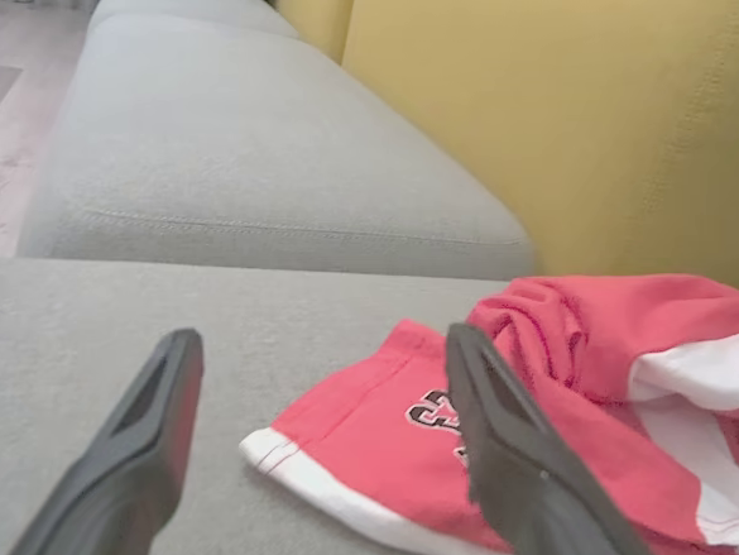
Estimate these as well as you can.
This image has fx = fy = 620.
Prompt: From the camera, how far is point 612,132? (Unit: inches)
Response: 28.0 inches.

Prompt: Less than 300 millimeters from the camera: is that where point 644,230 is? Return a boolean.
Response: False

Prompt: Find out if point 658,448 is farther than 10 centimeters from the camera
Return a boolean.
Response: True

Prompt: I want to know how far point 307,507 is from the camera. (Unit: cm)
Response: 25.1 centimeters.

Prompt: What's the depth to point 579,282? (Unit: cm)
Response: 33.6 centimeters.

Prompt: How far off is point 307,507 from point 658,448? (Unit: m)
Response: 0.153 meters.

